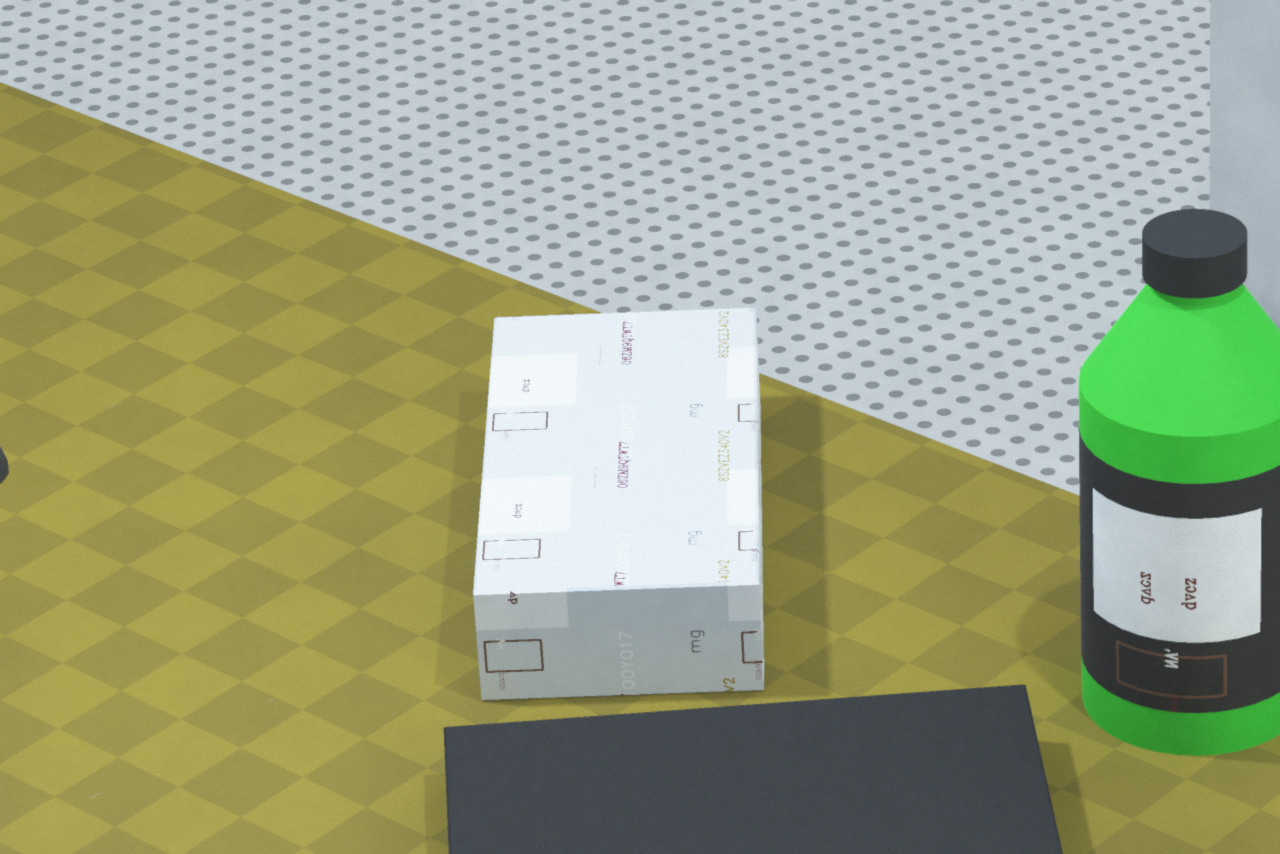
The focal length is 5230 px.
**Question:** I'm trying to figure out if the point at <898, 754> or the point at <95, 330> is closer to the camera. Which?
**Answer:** The point at <898, 754>.

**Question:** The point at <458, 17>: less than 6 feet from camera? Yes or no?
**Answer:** No.

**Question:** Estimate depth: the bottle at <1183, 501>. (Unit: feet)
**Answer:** 4.9 feet.

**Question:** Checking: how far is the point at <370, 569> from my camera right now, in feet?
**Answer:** 5.4 feet.

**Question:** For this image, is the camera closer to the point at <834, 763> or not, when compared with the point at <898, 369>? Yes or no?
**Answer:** Yes.

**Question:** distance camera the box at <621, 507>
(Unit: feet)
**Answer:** 5.3 feet.

